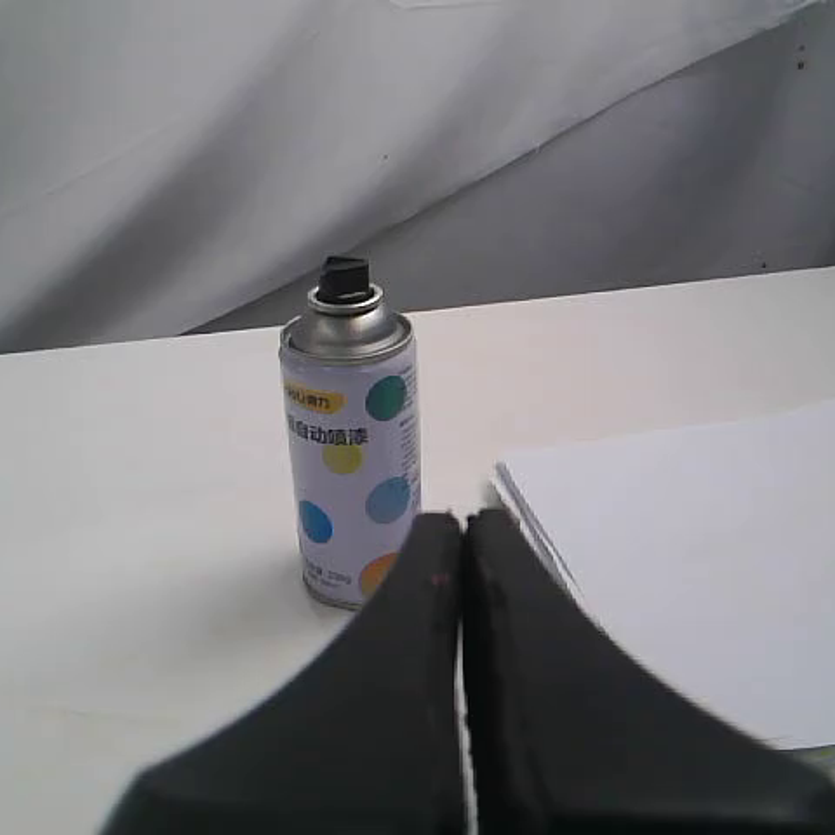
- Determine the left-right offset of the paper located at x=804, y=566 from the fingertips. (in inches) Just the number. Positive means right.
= 6.6
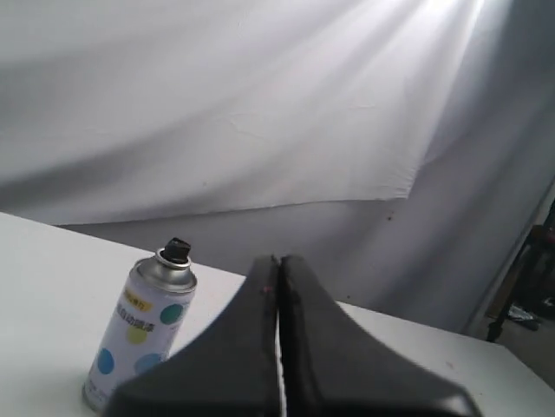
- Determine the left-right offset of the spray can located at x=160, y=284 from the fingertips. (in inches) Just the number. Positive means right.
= -3.8
